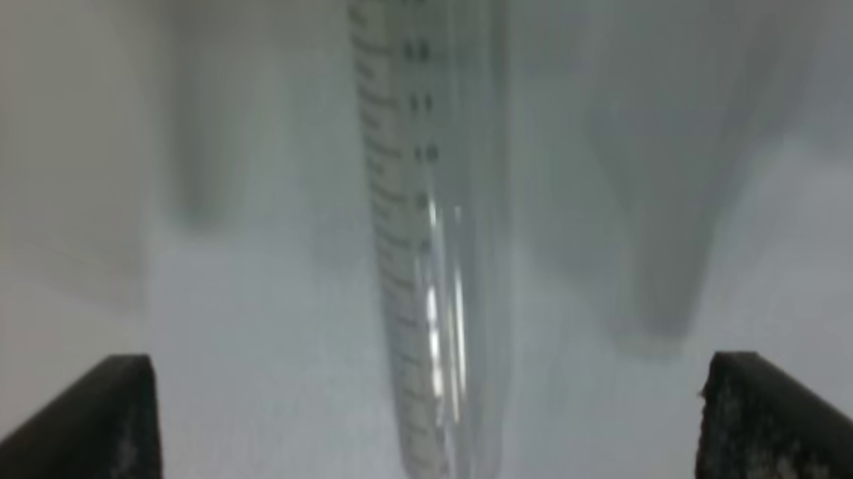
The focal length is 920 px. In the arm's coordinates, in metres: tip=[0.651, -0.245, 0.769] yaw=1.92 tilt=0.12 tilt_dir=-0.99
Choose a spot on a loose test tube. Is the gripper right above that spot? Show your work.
Loose test tube: at (421, 244)
Spot straight below the gripper: (427, 332)
Gap right in the picture: about -0.001 m
Gap up in the picture: about 0.015 m
Picture right, in the arm's axes = (cos(yaw), sin(yaw)) = (cos(1.92), sin(1.92)) = (-0.342, 0.940)
Picture up, in the arm's axes = (-sin(yaw), cos(yaw)) = (-0.940, -0.342)
Move = gap right * picture right + gap up * picture up = -0.001 * (-0.342, 0.940) + 0.015 * (-0.940, -0.342) = (-0.014, -0.006) m
Goal = tip + move = (0.651, -0.245) + (-0.014, -0.006) = (0.637, -0.251) m
Length of the move = sqrt((-0.014)^2 + (-0.006)^2) = 0.015 m
Lined up (within 0.02 m)? 0.015 < 0.02, so yes
